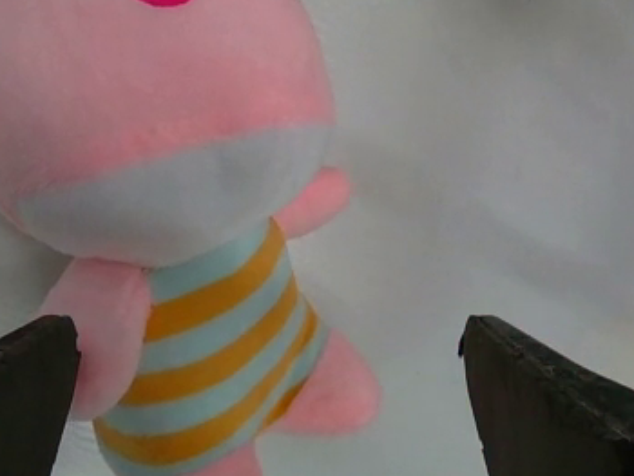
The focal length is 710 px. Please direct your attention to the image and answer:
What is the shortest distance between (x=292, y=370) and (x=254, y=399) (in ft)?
0.07

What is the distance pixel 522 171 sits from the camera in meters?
0.34

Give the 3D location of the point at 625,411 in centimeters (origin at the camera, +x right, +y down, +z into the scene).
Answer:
(4.0, 2.2, 9.2)

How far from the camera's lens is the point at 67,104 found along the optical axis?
0.15 metres

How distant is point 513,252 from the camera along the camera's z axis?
0.34 m

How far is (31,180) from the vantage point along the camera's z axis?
0.16 meters

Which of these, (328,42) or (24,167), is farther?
(328,42)

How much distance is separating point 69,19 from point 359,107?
15.0 cm

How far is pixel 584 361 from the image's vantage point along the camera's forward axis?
1.272 feet

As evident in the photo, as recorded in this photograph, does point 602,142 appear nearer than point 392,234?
No

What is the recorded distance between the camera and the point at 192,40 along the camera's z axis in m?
0.16

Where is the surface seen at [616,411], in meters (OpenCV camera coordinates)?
(0.039, 0.022, 0.092)

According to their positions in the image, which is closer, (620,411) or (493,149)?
(620,411)

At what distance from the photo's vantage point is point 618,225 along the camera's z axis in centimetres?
38.1

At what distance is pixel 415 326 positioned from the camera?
32.2 cm

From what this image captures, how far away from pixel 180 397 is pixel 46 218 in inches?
2.40

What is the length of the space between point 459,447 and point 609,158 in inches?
6.53

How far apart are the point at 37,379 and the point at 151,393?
66mm

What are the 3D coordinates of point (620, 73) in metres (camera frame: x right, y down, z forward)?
(0.152, -0.082, 0.359)

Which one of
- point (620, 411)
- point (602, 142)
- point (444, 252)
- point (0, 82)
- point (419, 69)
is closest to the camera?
point (620, 411)

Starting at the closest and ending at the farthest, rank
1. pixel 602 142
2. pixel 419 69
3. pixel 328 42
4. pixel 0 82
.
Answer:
pixel 0 82 < pixel 328 42 < pixel 419 69 < pixel 602 142

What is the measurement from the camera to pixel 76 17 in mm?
151
